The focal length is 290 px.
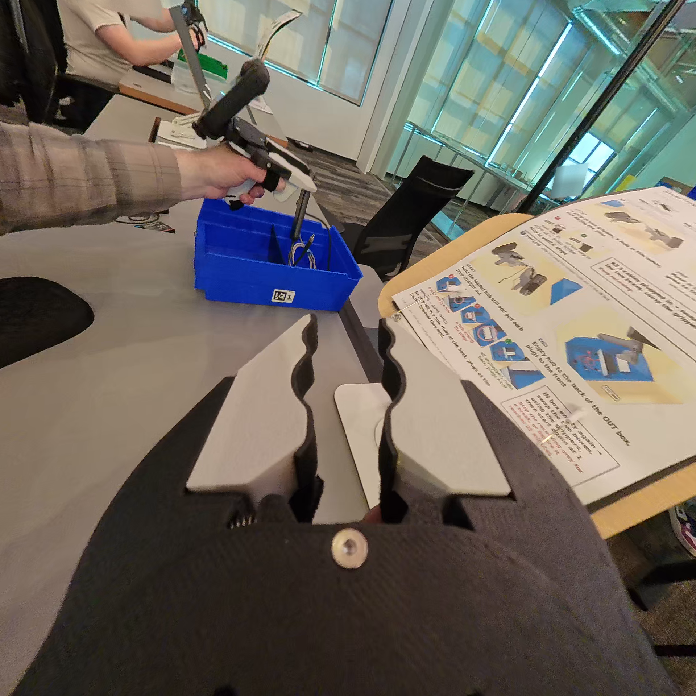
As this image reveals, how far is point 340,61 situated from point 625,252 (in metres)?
5.394

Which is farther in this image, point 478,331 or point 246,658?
point 478,331

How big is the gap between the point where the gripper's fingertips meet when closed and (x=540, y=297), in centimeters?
27.9

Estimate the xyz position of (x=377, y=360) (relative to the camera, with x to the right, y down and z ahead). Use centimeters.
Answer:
(5.9, 2.5, 57.2)

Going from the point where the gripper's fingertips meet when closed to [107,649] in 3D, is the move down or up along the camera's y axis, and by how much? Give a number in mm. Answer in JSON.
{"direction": "down", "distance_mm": 55}

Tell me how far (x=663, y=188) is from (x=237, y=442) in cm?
63.5

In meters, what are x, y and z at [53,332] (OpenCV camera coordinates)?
(-0.368, -0.020, 0.365)

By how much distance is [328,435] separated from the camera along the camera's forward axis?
41.9 cm

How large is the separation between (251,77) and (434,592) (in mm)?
534

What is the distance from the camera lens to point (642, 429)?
24.6cm

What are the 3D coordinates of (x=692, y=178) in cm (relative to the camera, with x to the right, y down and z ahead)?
(476.2, -234.0, 404.0)

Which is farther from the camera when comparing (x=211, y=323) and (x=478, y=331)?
(x=211, y=323)

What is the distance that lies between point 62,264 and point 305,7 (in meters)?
5.120

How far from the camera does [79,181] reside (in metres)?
0.345

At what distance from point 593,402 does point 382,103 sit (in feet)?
18.325

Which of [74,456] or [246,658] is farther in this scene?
[74,456]

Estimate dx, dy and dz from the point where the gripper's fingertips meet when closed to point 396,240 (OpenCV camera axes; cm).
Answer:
(25.5, -54.5, 137.4)

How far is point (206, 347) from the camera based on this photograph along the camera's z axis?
0.451 m

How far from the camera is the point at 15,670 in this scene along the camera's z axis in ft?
0.668

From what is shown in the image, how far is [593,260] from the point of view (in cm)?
32.7

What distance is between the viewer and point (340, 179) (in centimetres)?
411.0

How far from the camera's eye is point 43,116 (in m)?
1.491

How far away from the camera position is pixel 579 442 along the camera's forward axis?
252mm

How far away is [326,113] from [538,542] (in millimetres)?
5598

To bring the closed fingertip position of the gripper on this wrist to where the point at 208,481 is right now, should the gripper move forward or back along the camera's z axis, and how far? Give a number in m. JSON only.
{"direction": "back", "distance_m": 0.089}

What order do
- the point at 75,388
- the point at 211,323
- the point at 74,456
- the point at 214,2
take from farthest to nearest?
the point at 214,2, the point at 211,323, the point at 75,388, the point at 74,456

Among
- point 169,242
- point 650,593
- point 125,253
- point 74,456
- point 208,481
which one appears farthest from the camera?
point 650,593
